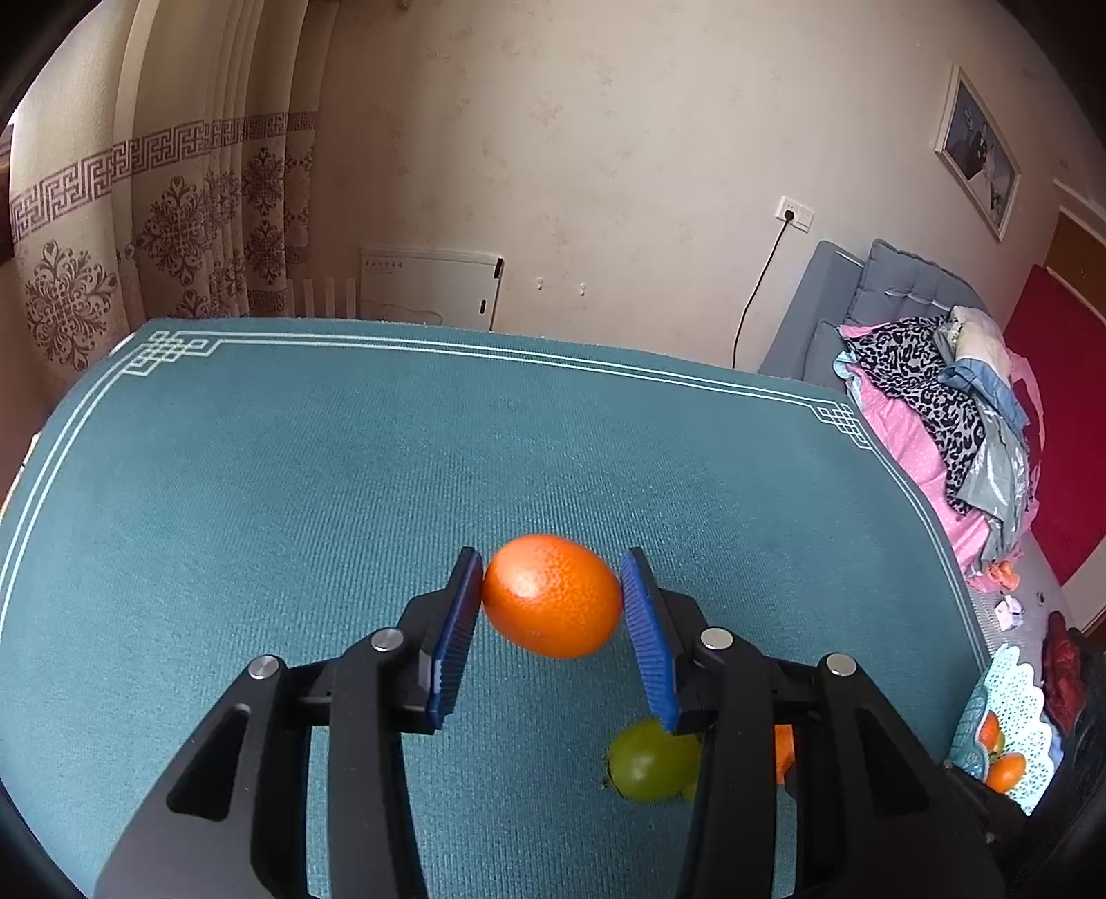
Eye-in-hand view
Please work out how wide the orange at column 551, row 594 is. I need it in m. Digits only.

0.041

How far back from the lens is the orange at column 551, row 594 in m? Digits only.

0.113

